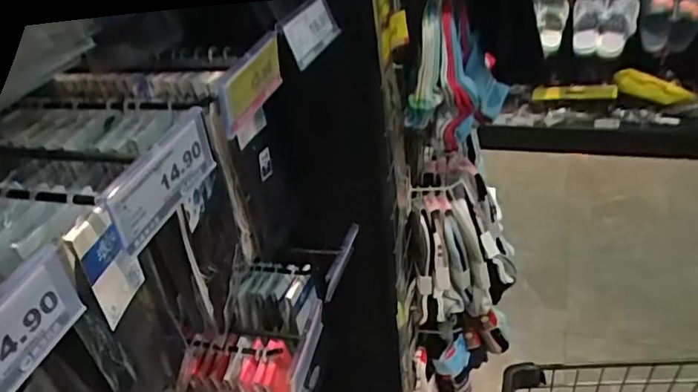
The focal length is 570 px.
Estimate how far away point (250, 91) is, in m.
0.444
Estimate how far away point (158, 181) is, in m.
0.349
